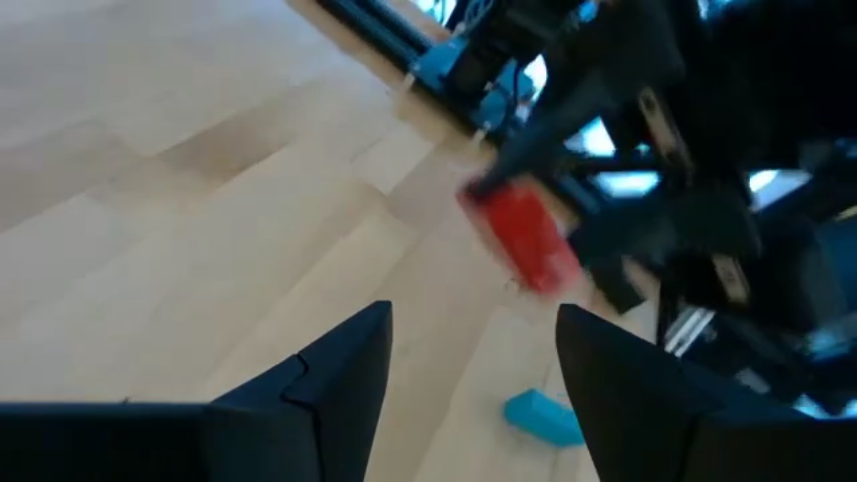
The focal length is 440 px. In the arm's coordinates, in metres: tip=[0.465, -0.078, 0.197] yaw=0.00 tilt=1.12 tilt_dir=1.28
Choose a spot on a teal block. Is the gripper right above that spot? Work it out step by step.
Teal block: at (540, 415)
Spot straight below the gripper: (276, 474)
Error right in the image ~ 0.173 m
Error up in the image ~ 0.050 m
Image right, in the arm's axes = (cos(yaw), sin(yaw)) = (cos(0.00), sin(0.00)) = (1.000, 0.000)
Image up, in the arm's axes = (-sin(yaw), cos(yaw)) = (0.000, 1.000)
Move = error right * image right + error up * image up = 0.173 * (1.000, 0.000) + 0.050 * (0.000, 1.000) = (0.173, 0.050) m
Goal = tip + move = (0.465, -0.078) + (0.173, 0.050) = (0.638, -0.028) m
Length of the move = sqrt(0.173**2 + 0.050**2) = 0.180 m
Lined up (within 0.02 m)? 0.180 >= 0.02, so no
